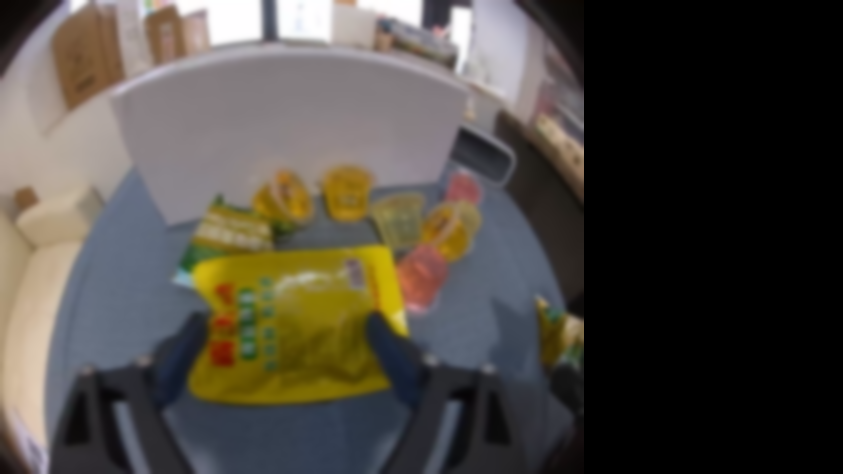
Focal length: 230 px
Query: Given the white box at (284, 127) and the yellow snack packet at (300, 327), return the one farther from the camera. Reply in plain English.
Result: That's the white box.
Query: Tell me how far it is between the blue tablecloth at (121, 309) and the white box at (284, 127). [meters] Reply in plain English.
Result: Around 0.172m, point to point.
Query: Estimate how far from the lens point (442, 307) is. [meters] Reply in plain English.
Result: Looks like 0.125m.
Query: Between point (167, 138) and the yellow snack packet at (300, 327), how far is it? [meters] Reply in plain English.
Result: About 0.137m apart.
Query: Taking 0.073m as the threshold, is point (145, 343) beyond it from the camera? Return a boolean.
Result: True
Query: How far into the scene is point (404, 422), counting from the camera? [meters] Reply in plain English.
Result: It's roughly 0.085m from the lens.
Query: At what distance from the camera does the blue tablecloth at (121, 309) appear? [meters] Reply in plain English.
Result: Roughly 0.126m from the viewpoint.
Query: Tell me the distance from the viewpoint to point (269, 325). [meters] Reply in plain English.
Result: The depth is 0.109m.
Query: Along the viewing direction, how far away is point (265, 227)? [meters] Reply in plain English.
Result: Its depth is about 0.133m.
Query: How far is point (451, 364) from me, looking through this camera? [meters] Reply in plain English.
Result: Depth: 0.101m.
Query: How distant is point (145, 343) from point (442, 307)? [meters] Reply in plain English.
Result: 0.200m
